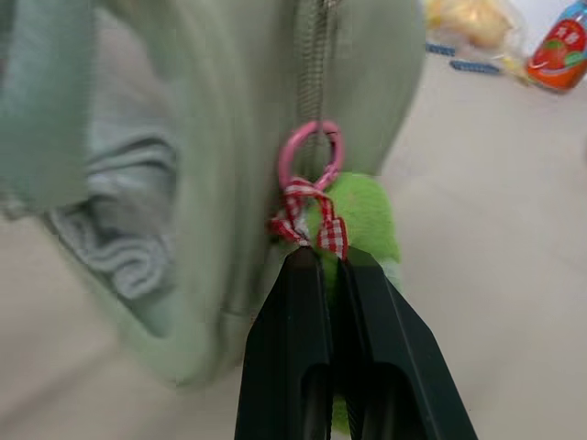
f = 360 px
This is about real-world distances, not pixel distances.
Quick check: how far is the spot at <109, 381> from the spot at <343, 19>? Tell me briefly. Looks like 0.151 m.
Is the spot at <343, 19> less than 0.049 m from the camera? No
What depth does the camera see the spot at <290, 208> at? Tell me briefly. Around 0.088 m.
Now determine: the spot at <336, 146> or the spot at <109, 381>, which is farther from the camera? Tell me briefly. The spot at <109, 381> is the more distant one.
